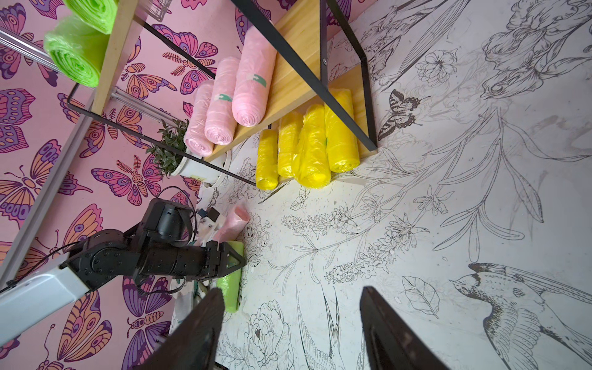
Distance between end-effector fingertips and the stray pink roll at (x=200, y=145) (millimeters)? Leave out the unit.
344

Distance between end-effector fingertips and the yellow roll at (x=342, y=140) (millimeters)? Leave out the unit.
290

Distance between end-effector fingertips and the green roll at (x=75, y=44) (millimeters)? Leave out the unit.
321

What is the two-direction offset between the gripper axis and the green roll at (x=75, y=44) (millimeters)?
232 left / 111 up

